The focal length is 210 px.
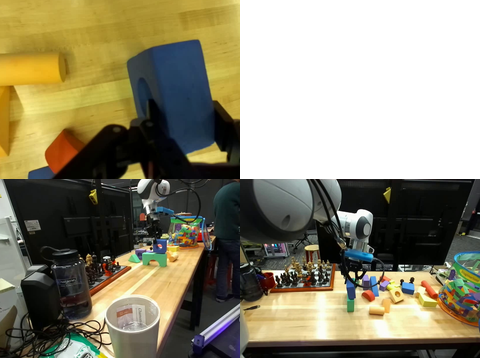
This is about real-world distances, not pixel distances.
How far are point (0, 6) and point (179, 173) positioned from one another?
300mm

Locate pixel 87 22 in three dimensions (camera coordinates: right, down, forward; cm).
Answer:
(-4.3, -8.9, 28.9)

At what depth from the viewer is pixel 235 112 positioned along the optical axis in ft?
1.003

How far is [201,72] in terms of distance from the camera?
0.459 feet

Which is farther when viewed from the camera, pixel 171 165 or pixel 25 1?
pixel 25 1

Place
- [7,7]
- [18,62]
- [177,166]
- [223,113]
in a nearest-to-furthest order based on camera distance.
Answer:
[177,166]
[223,113]
[18,62]
[7,7]

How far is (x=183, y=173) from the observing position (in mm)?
76

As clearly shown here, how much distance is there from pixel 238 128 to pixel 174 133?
0.132 feet

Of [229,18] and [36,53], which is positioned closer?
[36,53]

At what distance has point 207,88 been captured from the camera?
0.140m

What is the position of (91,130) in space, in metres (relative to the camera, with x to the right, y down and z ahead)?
(-0.038, 0.056, 0.297)

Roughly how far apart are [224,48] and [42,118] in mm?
274

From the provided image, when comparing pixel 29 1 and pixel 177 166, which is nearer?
pixel 177 166

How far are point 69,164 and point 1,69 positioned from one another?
197 mm

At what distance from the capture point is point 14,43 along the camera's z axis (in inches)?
11.30

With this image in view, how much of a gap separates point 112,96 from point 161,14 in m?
0.134

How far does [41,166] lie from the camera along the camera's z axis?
0.297 m

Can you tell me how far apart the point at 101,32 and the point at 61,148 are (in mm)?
157

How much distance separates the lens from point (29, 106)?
292mm

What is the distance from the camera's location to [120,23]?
291 mm

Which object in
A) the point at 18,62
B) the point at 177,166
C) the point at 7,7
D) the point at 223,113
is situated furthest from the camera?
the point at 7,7

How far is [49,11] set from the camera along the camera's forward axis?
287mm

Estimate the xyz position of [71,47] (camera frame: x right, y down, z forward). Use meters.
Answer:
(-0.062, -0.056, 0.290)
